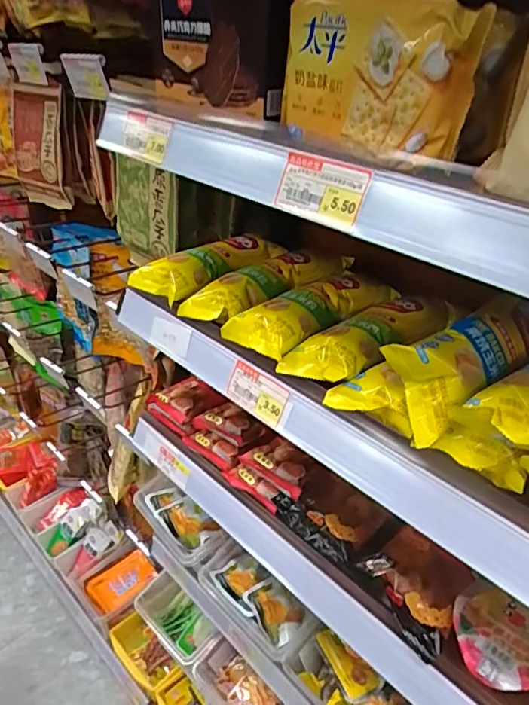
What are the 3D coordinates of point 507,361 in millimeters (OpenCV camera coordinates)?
(184, 7, 390)

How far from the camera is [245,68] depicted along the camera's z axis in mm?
438

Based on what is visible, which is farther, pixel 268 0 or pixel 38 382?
pixel 38 382

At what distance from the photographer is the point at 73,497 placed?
1498mm

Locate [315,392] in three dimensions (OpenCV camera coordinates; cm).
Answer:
(4.5, 3.5, 45.2)

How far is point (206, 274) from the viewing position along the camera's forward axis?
1.933 ft

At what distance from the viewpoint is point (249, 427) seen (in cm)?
63.1

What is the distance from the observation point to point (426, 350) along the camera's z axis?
368mm

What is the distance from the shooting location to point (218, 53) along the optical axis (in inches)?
18.42

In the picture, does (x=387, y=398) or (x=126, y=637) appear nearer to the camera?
(x=387, y=398)

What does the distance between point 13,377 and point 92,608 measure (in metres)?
0.724

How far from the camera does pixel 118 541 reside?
134.8cm

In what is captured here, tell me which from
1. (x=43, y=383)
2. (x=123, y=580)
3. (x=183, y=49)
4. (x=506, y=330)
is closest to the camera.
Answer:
(x=506, y=330)

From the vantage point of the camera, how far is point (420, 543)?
519 millimetres

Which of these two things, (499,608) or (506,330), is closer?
(506,330)

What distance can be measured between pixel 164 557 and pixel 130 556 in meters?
0.485

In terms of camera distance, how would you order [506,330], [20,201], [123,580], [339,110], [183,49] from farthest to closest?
[123,580], [20,201], [183,49], [506,330], [339,110]

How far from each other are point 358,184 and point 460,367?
0.147 meters

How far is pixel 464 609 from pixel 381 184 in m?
0.371

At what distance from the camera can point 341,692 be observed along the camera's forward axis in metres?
0.572

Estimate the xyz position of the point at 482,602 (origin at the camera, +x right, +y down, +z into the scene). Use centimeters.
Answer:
(19.6, 22.4, 46.1)

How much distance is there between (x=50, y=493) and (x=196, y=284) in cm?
116.9

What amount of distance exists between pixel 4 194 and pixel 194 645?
103.5 cm
